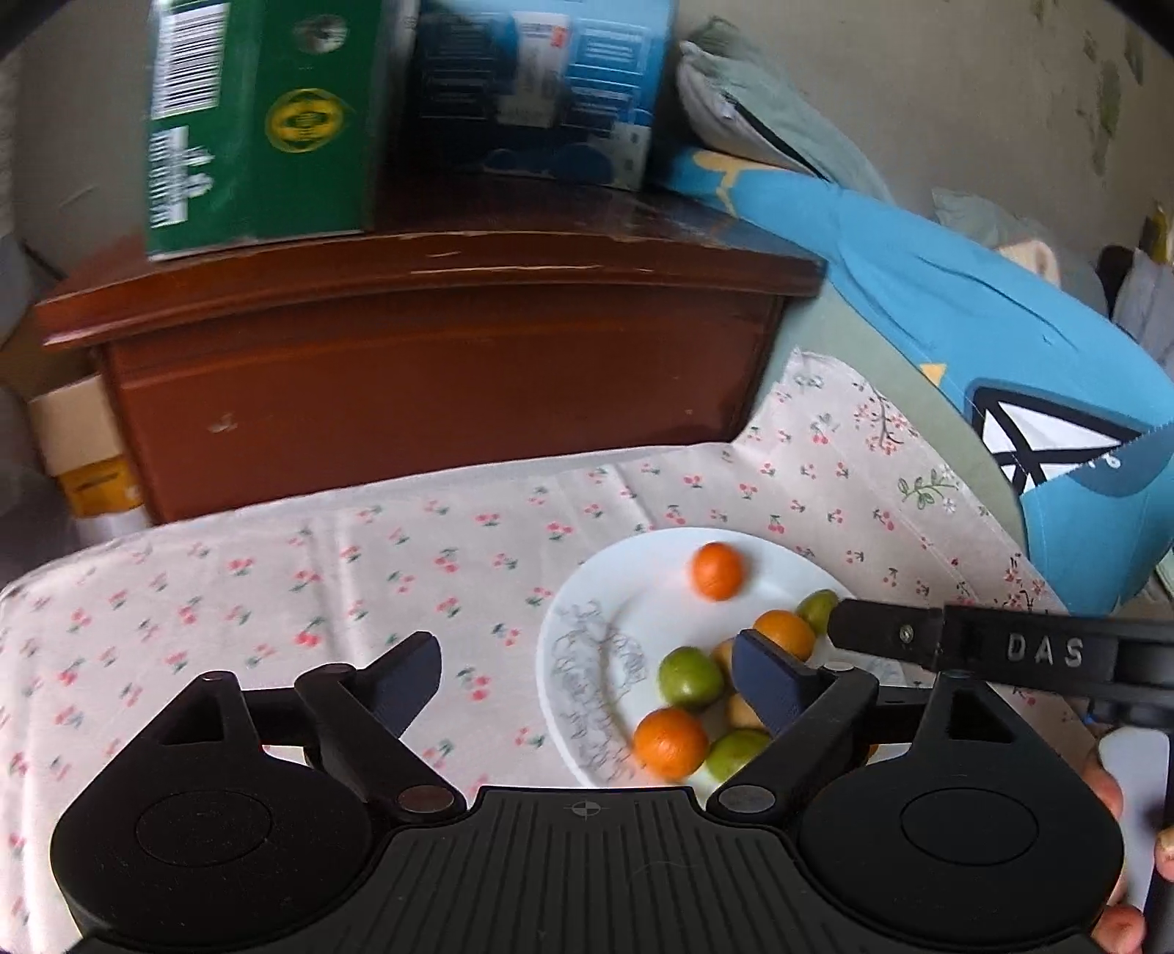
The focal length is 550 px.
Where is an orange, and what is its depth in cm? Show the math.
Position in the image: (717, 571)
Edge pixels: (719, 541), (719, 601)
Span in pixels = 601 − 541 = 60 px
True span ≈ 3.4 cm
Distance = focal length × true span / span in pixels = 550 × 3.4 / 60 = 31.2 cm
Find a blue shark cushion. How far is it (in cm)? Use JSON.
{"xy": [1028, 412], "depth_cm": 23.1}
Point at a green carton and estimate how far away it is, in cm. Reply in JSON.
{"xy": [265, 125], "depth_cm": 16.2}
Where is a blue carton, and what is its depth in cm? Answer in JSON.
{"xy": [536, 81], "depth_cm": 37.9}
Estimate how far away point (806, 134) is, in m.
0.353
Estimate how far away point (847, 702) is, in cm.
8.4
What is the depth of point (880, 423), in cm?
32.4
